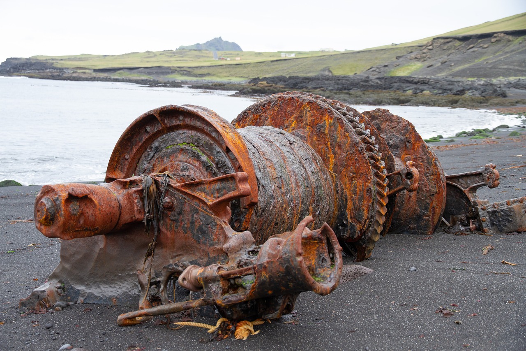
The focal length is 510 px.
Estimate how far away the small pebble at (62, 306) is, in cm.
313.3
